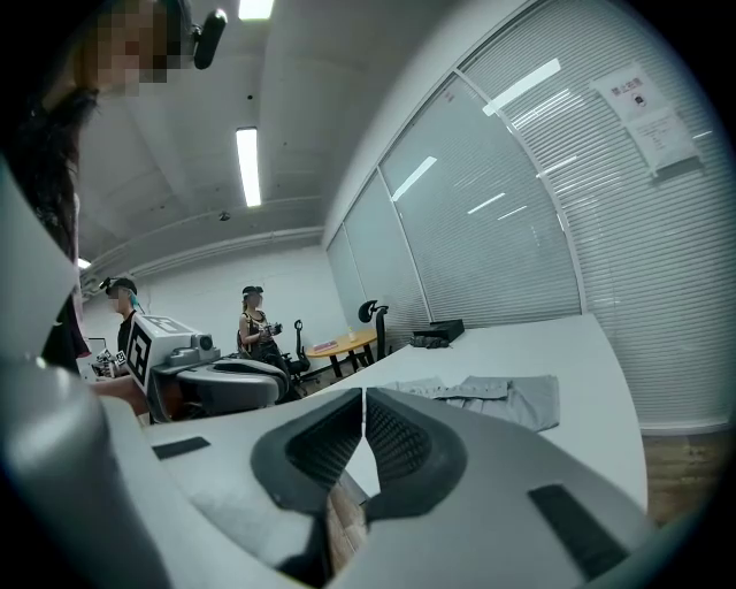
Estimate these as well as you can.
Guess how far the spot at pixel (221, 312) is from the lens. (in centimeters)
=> About 246.7 cm
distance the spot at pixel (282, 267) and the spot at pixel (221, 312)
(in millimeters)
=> About 1360 mm
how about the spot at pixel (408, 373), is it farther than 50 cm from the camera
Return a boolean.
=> True
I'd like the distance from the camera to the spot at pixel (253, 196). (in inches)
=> About 70.6 in
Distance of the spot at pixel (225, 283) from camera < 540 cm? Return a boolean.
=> True
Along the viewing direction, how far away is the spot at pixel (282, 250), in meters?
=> About 3.094 m
